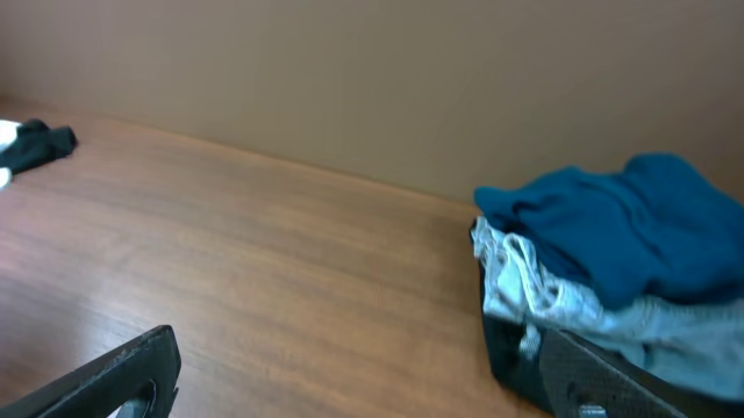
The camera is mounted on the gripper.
**Still short of the white garment at (x=678, y=340) after the jaws advance 40 centimeters straight ahead? Return a boolean.**
False

**Where does the white garment at (x=678, y=340) sit, left or right, with respect to the gripper?**
right

